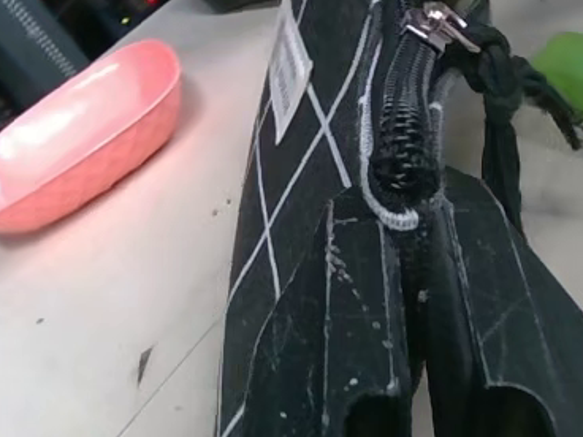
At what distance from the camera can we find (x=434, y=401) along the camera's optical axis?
0.223ft

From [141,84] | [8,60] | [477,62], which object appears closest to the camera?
[477,62]

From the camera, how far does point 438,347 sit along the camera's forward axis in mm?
68

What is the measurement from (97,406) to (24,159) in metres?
0.238

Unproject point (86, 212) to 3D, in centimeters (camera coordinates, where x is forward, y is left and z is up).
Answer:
(35.5, 11.2, 0.4)

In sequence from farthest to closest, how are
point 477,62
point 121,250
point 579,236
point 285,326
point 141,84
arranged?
point 141,84
point 121,250
point 579,236
point 477,62
point 285,326

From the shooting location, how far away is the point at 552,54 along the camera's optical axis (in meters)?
0.207

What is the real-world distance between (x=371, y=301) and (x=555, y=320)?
0.75 inches

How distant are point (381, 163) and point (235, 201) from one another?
19.8 centimetres

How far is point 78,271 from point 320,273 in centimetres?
26.1

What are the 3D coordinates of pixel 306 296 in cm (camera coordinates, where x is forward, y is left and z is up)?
(6.9, -0.2, -0.8)

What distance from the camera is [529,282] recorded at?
67mm

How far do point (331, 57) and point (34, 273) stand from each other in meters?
0.250

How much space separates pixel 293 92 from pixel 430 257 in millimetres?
98

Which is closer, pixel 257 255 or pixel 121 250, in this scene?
pixel 257 255

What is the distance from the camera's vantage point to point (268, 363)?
66mm

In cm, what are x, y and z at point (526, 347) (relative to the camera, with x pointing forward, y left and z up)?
(6.1, -2.3, -1.3)

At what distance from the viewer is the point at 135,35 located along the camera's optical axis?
59.6 cm

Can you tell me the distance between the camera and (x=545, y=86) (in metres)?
0.140

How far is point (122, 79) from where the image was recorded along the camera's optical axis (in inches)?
16.83

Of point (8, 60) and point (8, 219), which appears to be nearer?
point (8, 219)

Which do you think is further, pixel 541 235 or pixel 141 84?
pixel 141 84

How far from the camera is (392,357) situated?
0.061 meters
